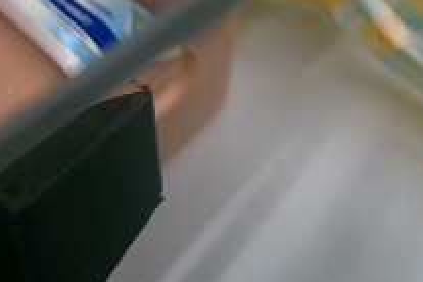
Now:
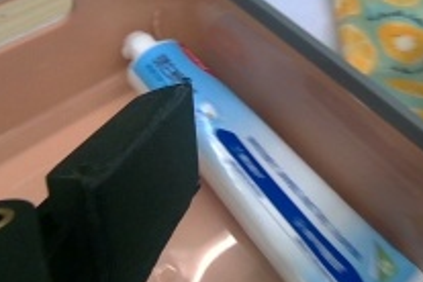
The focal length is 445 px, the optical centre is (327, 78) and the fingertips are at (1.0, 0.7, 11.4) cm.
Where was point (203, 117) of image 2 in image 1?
out of view
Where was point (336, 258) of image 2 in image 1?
[84, 15]
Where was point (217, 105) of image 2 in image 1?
out of view
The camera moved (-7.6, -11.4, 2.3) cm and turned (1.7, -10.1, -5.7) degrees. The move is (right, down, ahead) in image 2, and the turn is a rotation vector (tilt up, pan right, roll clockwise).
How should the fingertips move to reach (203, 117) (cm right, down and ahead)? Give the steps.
Match in image 1: out of view, so can't triangulate
Depth ≈ 22.5 cm
Right of the camera = (x − centre x) × depth / focal length = (203 − 327) × 22.5 / 445 = -6.3 cm
Down from the camera = (y − centre y) × depth / focal length = (117 − 78) × 22.5 / 445 = 2.0 cm
Offset = (right, down, depth) − fingertips = (-6.3, 2.0, 22.5) − (1.0, 0.7, 11.4) = (-7.3, 1.3, 11.1) cm
Between the fingers? no
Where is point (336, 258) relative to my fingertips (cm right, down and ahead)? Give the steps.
Match in image 1: (84, 15)
Lens distortion: small
With the camera's turn undone = (84, 15) rotated by (-1.7, 10.1, 5.7) degrees = (184, 14)
Disparity in y = 14 − 258 = -244 px
Pixels from centre = 14 − 78 = -64 px
Depth = (focal length × move down − pixels from centre × move ahead) / disparity = (445 × (-11.4) − (-64) × 2.3) / (-244) = (-5073 − (-147.2)) / (-244) = -4925.8 / (-244) = 20.2 cm
Right of the camera = (x − centre x) × depth / focal length = (336 − 327) × 20.2 / 445 = 0.4 cm
Down from the camera = (y − centre y) × depth / focal length = (258 − 78) × 20.2 / 445 = 8.2 cm
Offset = (right, down, depth) − fingertips = (0.4, 8.2, 20.2) − (1.0, 0.7, 11.4) = (-0.6, 7.5, 8.8) cm
Between the fingers? no
